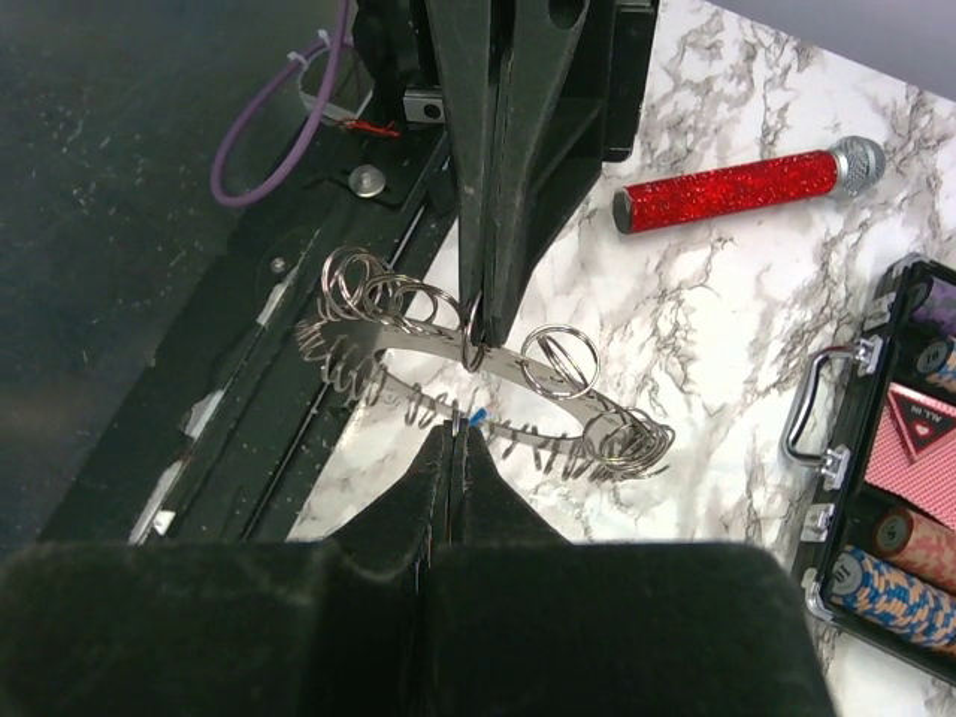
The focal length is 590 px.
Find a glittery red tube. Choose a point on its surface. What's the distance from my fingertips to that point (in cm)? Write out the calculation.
Where the fingertips would meet: pixel (457, 439), depth ≈ 14.9 cm
Glittery red tube: pixel (692, 197), depth ≈ 47.0 cm
Forward = object depth - fingertip depth = 47.0 - 14.9 = 32.1 cm
Right of the fingertips ≈ 17.5 cm
Down from the fingertips ≈ -15.1 cm
Total distance = √(forward² + right² + down²) = √(32.1² + 17.5² + (-15.1)²) = 39.6 cm
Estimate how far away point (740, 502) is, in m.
0.437
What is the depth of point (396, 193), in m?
0.486
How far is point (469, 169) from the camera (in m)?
0.145
